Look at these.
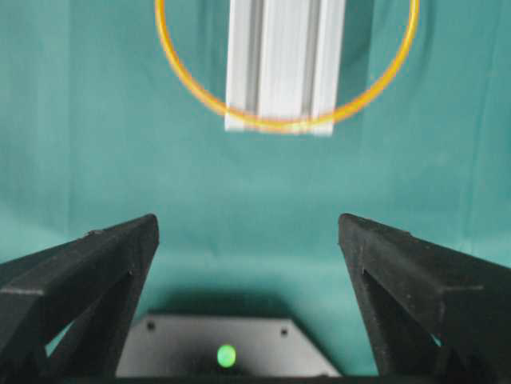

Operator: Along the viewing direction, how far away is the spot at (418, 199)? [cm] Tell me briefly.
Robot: Estimated at 35.2 centimeters.
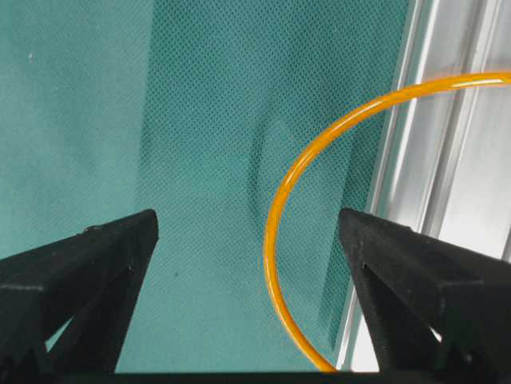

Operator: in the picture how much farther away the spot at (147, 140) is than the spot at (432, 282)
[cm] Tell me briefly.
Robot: Around 11.3 centimeters, I think.
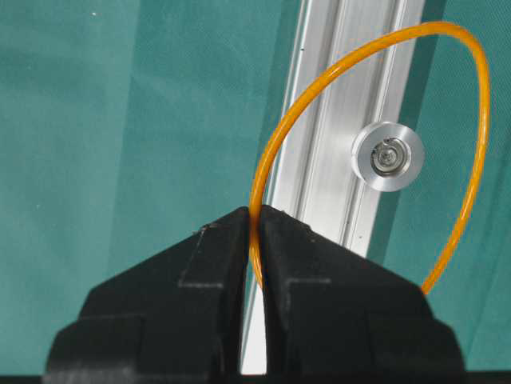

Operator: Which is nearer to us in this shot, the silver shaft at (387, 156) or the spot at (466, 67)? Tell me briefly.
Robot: Should be the silver shaft at (387, 156).
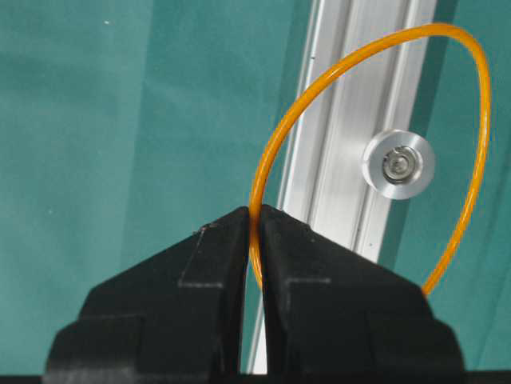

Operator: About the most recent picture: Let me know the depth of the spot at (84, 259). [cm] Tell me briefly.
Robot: Looks like 31.9 centimeters.
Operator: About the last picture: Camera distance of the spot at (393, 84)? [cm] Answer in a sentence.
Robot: Its depth is about 28.2 centimeters.
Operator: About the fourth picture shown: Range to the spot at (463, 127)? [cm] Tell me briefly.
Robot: 31.4 centimeters.
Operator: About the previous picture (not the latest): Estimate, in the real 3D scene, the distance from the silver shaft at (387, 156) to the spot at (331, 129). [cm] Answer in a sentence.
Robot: I'd say 4.1 centimeters.
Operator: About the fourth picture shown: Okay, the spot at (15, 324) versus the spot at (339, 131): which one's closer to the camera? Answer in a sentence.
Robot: Pretty sure it's the spot at (339, 131).
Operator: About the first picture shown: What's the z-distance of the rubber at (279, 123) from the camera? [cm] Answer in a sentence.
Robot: The depth is 30.5 centimeters.
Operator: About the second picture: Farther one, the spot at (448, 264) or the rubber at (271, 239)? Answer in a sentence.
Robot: The rubber at (271, 239) is more distant.
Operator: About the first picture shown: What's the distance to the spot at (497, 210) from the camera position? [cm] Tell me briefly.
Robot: Maybe 35.6 centimeters.
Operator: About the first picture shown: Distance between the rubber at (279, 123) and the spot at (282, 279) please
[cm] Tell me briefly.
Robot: Around 11.9 centimeters.
